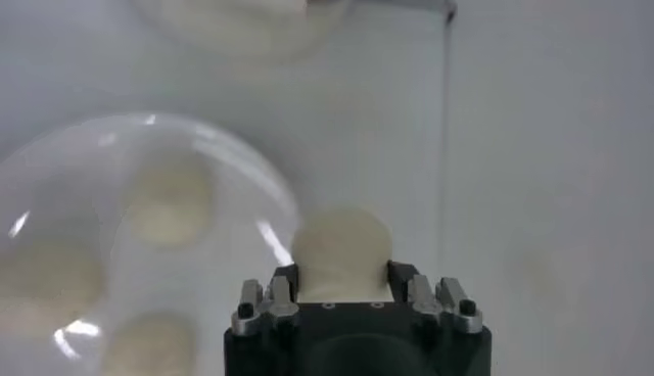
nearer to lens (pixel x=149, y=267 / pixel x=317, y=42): Pixel x=149, y=267
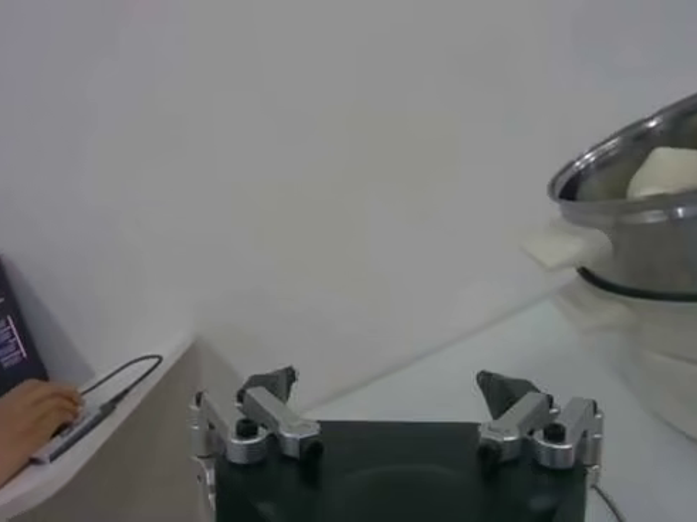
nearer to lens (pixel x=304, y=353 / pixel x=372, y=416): Pixel x=372, y=416
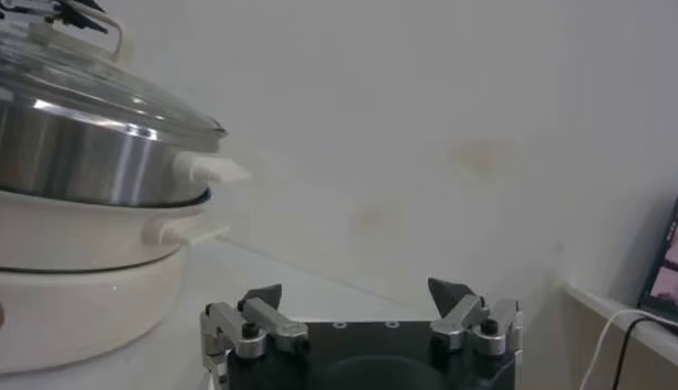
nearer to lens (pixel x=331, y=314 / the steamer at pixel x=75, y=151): The steamer at pixel x=75, y=151
